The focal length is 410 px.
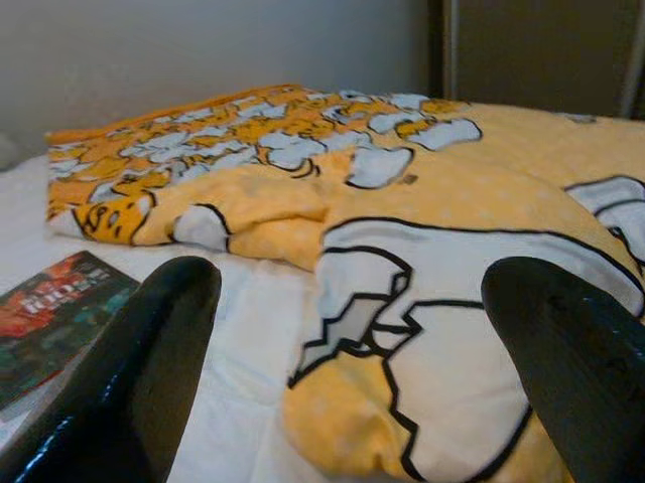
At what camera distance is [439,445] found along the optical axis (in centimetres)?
22.2

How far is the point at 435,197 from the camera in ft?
1.223

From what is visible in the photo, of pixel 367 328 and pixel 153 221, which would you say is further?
pixel 153 221

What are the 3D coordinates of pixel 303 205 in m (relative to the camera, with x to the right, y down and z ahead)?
(-0.018, -0.035, 0.428)

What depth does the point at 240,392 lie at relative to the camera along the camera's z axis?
28.9cm

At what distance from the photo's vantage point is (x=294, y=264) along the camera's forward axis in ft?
1.321

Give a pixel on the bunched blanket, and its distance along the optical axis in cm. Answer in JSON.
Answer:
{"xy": [423, 291], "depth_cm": 29.4}

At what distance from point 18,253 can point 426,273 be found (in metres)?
0.546

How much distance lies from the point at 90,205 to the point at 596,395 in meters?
0.619

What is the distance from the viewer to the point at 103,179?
2.482 feet

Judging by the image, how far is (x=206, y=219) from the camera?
0.452m

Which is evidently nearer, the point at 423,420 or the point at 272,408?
the point at 423,420

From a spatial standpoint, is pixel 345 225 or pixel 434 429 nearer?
pixel 434 429

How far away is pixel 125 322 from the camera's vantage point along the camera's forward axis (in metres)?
0.069

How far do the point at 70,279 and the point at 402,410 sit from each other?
0.388 m

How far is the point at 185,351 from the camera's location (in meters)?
0.078

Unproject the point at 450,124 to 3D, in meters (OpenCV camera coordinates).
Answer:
(0.225, -0.199, 0.701)

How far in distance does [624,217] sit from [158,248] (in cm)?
51.2
